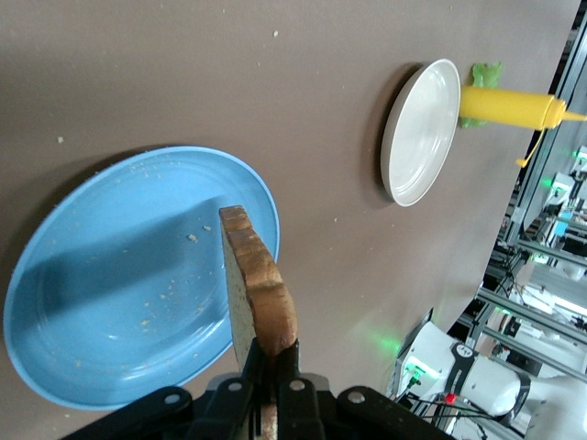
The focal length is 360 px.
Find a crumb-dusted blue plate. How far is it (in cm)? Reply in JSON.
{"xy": [92, 302], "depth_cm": 23.7}
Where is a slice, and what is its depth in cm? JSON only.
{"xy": [256, 291], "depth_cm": 14.9}
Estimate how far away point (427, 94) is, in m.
0.491
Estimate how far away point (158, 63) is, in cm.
22.4
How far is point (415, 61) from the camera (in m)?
0.458
